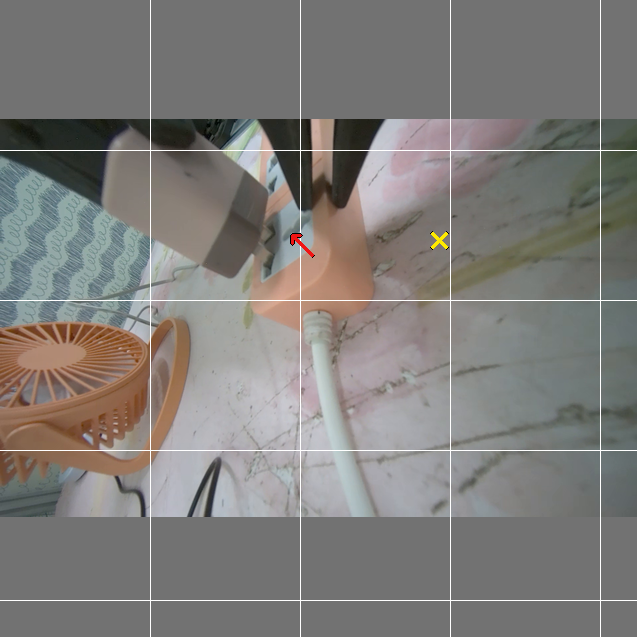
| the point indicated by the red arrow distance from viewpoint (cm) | 9.5 |
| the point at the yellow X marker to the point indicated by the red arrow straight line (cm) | 5.9 |
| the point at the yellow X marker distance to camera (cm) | 8.6 |
